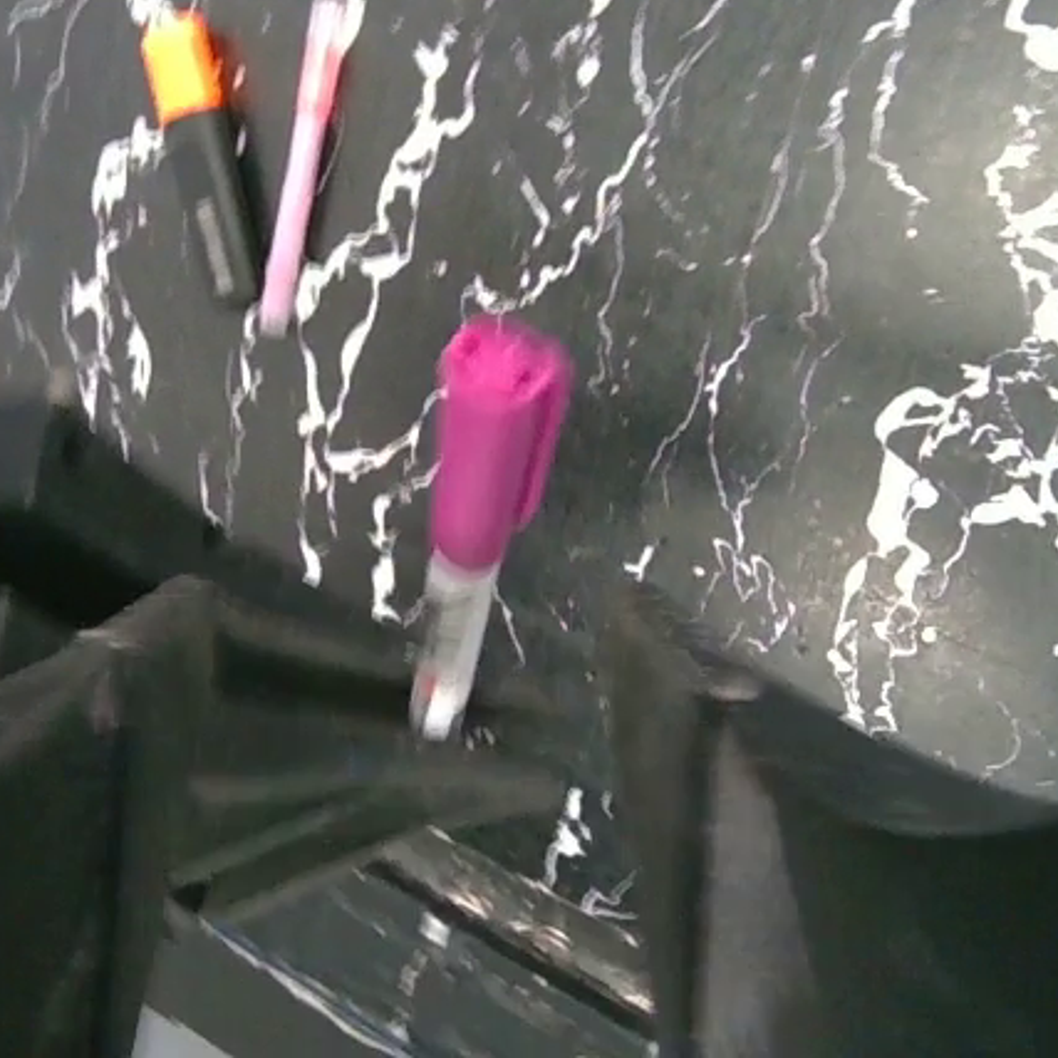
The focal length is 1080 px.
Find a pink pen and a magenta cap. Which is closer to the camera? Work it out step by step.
Pink pen: at (325, 18), depth ≈ 37.6 cm
Magenta cap: at (501, 362), depth ≈ 12.5 cm
Comparison: 12.5 < 37.6
Closer: magenta cap
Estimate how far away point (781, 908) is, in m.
0.07
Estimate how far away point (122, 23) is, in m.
0.42
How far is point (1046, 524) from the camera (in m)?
0.31
